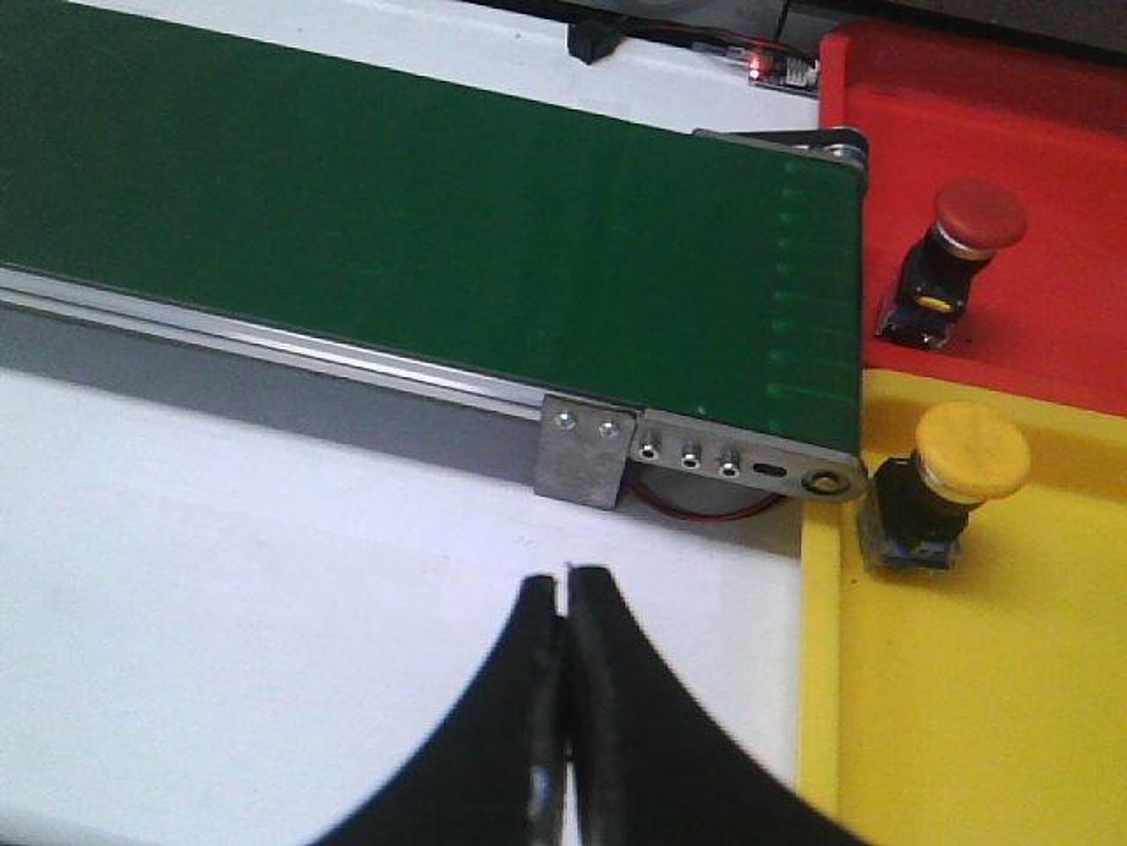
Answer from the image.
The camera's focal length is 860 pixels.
Which sits in front relative to the camera, the red tray or the red button?
the red button
How far away from the viewer does the green conveyor belt sit in millimetres?
341 millimeters
In the real world, how wide is the red button in millimetres?
36 millimeters
I want to know how far the red tray at x=948, y=106 is from the red button at x=979, y=212. Answer in millimetres.
194 millimeters
